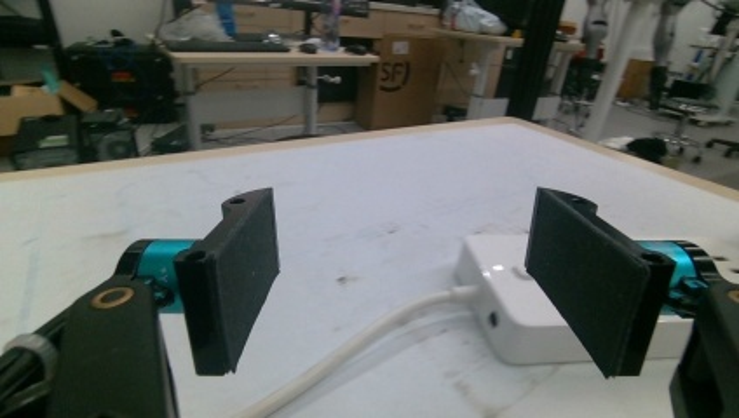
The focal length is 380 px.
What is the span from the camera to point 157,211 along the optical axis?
1.021ft

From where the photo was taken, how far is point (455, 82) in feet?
9.04

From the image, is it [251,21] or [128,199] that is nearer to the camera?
[128,199]

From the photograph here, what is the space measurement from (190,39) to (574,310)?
1656mm

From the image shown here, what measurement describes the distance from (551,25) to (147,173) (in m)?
1.43

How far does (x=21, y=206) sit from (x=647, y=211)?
1.903 ft

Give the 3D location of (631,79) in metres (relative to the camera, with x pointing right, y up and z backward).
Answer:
(2.425, 1.203, -3.475)

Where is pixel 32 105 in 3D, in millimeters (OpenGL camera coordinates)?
(-1602, 492, -1782)

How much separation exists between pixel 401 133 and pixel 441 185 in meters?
0.20

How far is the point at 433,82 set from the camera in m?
2.80

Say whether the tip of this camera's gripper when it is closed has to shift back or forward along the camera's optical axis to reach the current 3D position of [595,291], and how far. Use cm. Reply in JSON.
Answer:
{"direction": "back", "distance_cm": 3.0}

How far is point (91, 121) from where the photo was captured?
142.5cm

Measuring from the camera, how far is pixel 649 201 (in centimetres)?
42.2

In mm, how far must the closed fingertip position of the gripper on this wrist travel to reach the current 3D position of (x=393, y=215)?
231

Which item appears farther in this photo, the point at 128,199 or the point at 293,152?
the point at 293,152

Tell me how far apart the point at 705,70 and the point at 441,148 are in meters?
4.50

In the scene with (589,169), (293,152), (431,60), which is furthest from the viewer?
(431,60)

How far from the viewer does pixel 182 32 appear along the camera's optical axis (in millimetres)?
1432

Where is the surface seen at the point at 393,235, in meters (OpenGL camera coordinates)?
(0.019, -0.022, -0.311)

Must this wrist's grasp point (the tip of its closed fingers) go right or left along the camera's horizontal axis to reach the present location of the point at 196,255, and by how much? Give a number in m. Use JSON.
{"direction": "left", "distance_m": 0.042}

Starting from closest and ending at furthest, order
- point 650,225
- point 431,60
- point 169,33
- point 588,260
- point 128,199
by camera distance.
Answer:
point 588,260, point 128,199, point 650,225, point 169,33, point 431,60

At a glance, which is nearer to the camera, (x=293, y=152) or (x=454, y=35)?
(x=293, y=152)

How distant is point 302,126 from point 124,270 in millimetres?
2119

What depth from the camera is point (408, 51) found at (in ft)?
8.45

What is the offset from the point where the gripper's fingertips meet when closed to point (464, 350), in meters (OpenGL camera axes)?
(0.043, -0.078, -0.101)

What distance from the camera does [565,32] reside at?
2.67 metres

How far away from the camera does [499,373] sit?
0.662 feet
